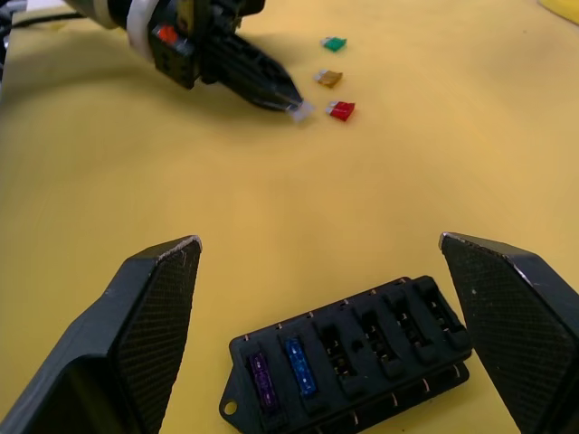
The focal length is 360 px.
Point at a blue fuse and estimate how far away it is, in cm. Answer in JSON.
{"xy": [300, 366], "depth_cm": 14.3}
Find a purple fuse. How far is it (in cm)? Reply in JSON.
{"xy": [258, 363], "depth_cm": 14.5}
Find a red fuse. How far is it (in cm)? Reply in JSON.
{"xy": [338, 108], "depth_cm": 26.9}
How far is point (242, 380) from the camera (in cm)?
14.2
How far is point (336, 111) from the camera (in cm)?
26.8
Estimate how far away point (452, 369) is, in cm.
15.1
